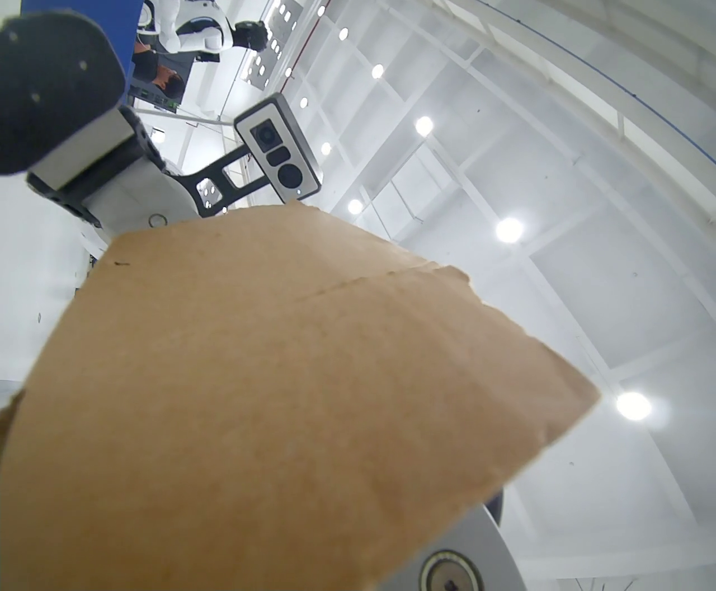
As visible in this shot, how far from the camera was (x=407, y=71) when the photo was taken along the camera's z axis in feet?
17.03

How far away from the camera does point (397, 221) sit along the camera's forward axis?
5.65 metres

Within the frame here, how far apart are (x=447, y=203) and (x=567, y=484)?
4.96 m

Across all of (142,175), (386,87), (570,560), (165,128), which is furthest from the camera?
(165,128)

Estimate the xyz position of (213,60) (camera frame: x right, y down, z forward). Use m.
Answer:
(-0.950, -1.701, 1.766)

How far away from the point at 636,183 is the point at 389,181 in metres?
4.00

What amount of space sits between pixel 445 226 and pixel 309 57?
598.2 cm

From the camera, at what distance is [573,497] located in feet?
12.03

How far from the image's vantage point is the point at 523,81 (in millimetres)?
3927

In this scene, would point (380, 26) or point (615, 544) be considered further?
point (380, 26)

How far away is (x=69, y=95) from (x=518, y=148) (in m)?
5.43

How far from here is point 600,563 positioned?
321.9cm

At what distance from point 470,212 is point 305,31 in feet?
20.97

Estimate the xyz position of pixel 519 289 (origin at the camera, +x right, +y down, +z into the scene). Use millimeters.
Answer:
(2729, -207, 4187)

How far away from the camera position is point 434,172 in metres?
5.07

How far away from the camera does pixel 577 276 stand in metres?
3.69

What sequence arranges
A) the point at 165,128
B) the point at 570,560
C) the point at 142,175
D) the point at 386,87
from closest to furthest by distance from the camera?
the point at 142,175 → the point at 570,560 → the point at 386,87 → the point at 165,128

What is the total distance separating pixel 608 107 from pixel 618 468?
4718 millimetres

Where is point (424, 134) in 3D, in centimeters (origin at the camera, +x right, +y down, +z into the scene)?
(149.4, -326.5, 511.5)

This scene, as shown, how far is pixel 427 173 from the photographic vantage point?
5.16 meters

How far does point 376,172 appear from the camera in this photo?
5843mm

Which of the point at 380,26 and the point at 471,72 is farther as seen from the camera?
the point at 380,26
